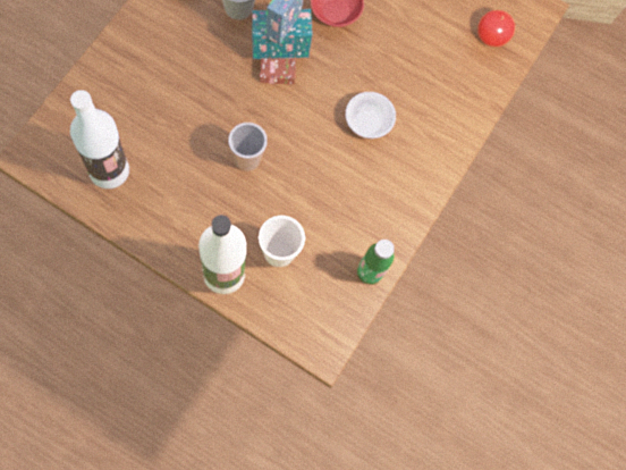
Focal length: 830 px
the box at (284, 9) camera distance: 1.46 m
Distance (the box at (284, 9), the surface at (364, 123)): 0.29 m
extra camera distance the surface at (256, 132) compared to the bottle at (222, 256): 0.22 m
